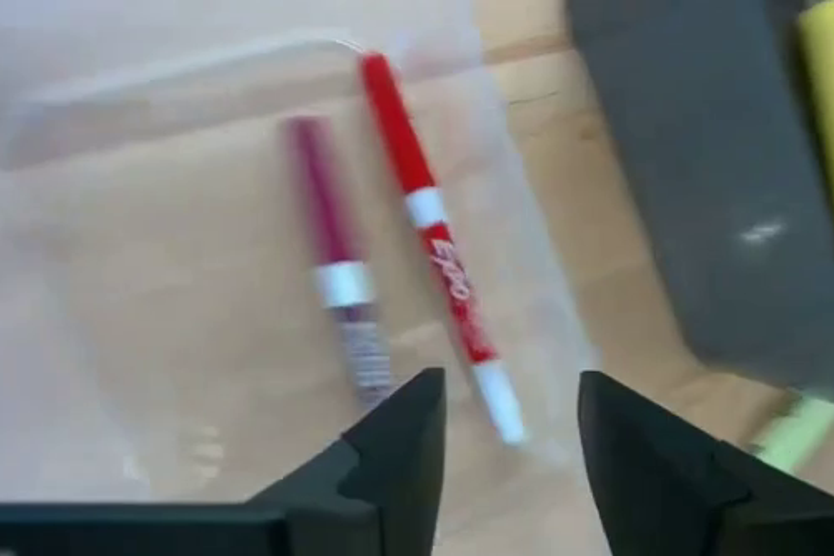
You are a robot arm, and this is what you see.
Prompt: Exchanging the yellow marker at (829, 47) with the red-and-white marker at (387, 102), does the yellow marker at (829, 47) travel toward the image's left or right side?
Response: left

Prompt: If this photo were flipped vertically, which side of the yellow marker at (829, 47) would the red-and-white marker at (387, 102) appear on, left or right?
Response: left

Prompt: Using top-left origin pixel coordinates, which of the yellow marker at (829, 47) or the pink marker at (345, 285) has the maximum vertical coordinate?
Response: the pink marker

